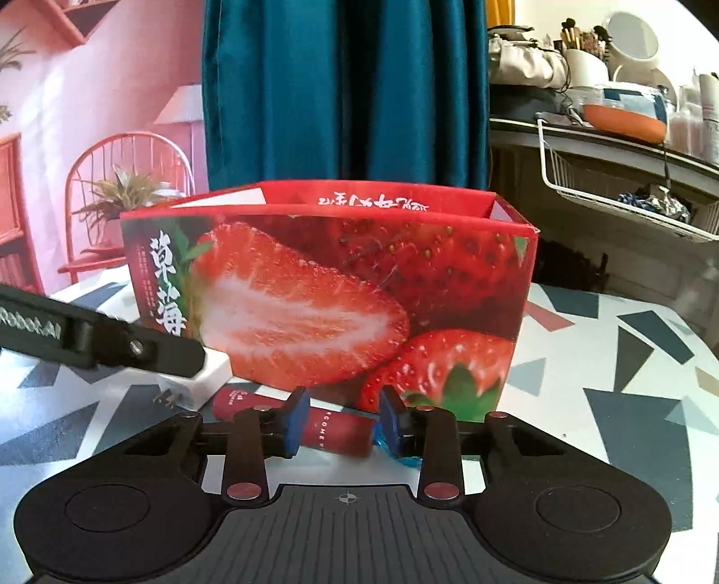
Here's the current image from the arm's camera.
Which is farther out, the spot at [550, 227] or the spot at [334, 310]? The spot at [550, 227]
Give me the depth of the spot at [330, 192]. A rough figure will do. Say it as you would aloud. Three hundred eighty-nine millimetres
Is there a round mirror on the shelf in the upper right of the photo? Yes, a round mirror stands on the shelf in the upper right.
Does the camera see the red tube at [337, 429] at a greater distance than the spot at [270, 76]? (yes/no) No
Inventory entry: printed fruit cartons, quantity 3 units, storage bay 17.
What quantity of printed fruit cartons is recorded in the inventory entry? 3 units
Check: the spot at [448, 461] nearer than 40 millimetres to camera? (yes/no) No
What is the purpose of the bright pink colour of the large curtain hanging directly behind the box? The large curtain behind the box is teal, not bright pink.
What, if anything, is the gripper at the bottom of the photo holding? The gripper is open and does not appear to be holding anything.
